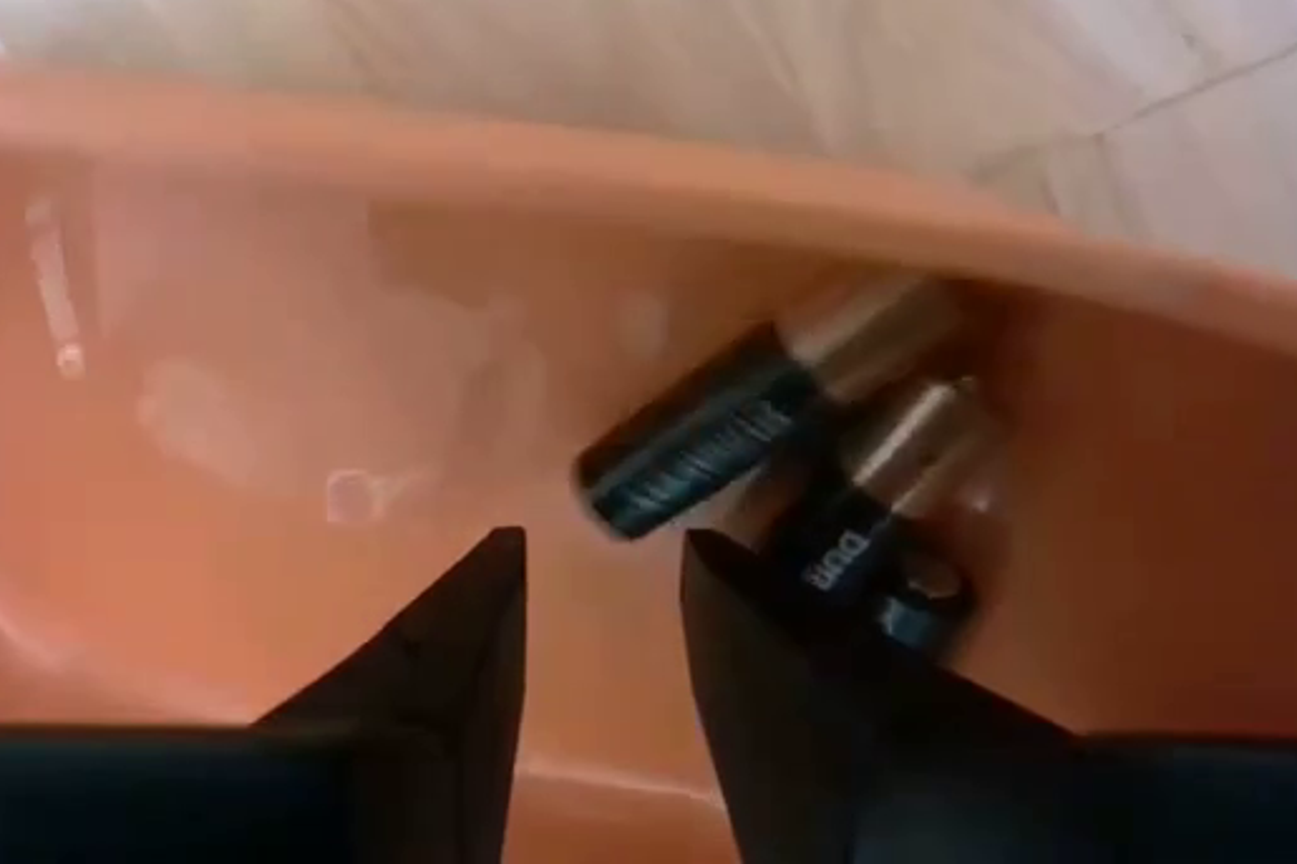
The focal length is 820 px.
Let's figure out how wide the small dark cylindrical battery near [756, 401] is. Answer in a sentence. To grasp the small dark cylindrical battery near [756, 401], the gripper must open about 0.6 inches.
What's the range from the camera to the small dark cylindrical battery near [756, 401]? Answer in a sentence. The scene depth at the small dark cylindrical battery near [756, 401] is 4.0 inches.
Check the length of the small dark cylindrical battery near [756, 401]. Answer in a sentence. The span of the small dark cylindrical battery near [756, 401] along its longest direction is 2.1 inches.
